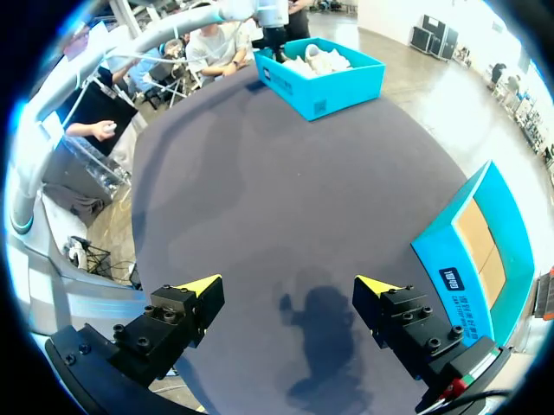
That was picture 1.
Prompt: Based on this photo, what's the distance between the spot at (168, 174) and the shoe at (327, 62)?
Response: Best guess: 63.7 cm.

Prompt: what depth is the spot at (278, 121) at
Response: Looks like 48.5 cm.

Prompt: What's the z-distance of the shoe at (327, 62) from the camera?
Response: It's 44.5 cm away.

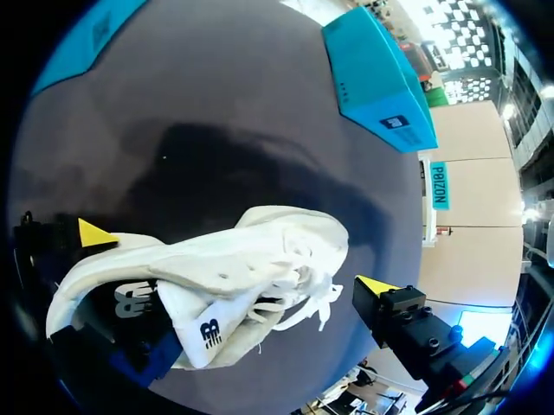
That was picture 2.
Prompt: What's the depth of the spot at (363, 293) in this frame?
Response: Somewhere near 9.3 cm.

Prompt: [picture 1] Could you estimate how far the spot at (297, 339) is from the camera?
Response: Roughly 28.6 cm from the viewpoint.

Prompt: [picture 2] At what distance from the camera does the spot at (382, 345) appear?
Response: It's roughly 6.4 cm from the lens.

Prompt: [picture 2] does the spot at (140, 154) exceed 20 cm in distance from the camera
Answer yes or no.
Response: no

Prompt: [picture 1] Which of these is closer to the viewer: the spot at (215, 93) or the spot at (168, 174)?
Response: That would be the spot at (168, 174).

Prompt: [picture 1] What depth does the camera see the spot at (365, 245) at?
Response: Roughly 33.6 cm.

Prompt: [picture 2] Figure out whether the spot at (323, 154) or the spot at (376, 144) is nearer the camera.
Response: the spot at (323, 154)

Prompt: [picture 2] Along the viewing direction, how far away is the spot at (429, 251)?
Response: That's 150.0 cm.

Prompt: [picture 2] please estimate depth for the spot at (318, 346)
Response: Maybe 26.2 cm.

